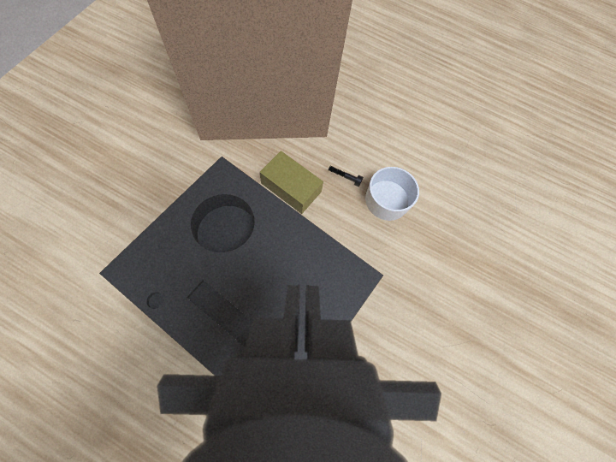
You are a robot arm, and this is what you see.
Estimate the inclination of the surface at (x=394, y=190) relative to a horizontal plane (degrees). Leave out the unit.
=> 0
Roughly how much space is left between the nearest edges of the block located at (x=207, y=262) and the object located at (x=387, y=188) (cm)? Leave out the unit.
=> 6
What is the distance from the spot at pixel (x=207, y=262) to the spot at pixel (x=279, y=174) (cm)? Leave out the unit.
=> 11
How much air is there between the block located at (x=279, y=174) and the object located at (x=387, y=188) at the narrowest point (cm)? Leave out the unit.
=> 4
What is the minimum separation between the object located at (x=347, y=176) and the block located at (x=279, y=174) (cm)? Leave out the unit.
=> 2
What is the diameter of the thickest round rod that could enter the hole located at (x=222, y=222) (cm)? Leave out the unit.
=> 5
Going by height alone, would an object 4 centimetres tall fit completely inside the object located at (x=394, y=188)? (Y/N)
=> N
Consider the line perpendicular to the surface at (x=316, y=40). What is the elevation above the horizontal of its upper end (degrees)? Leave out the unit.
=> 0
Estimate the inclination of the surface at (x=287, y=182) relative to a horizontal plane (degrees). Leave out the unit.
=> 0
